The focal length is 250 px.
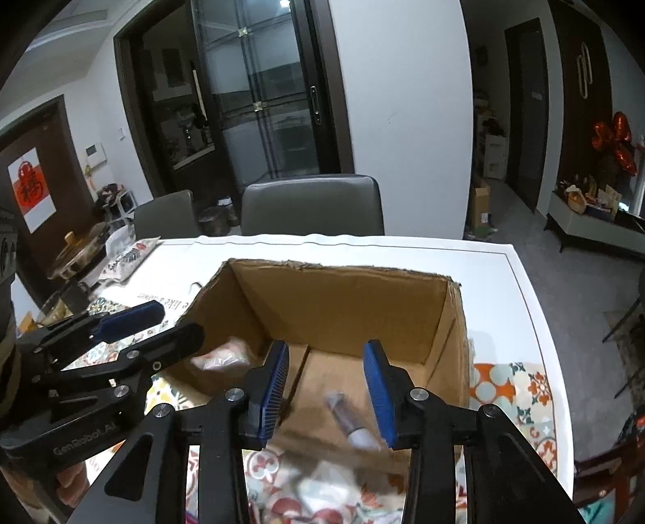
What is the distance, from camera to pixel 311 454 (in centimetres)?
21.5

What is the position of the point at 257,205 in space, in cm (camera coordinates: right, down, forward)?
(-17.2, -15.1, 64.2)

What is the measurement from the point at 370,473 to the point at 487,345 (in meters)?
0.228

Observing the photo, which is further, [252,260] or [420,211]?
[420,211]

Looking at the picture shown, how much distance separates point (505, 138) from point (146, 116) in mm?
3745

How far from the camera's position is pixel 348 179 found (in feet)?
1.870

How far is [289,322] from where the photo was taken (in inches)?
11.76

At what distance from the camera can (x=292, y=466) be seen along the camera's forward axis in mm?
206

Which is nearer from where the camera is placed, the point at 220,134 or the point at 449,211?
the point at 449,211

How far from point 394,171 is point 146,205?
1.127 metres

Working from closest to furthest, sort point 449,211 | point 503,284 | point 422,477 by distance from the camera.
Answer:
point 422,477 < point 503,284 < point 449,211

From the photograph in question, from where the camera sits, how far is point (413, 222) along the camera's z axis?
51.11 inches

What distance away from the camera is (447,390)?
0.151m

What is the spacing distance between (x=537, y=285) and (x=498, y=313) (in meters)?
1.416

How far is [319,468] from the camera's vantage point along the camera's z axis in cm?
20.1

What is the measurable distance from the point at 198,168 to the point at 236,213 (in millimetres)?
874

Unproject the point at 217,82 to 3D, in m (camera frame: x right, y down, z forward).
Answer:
(-0.619, -1.075, 1.126)

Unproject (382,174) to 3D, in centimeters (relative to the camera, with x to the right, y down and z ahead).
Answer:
(29.7, -44.1, 119.1)

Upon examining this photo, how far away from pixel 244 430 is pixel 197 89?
150.72 inches

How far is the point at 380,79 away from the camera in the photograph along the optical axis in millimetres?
892

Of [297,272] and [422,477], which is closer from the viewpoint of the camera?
[422,477]

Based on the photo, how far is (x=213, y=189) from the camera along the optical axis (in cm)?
232.4

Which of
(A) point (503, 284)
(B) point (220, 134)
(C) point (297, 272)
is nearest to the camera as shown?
(C) point (297, 272)
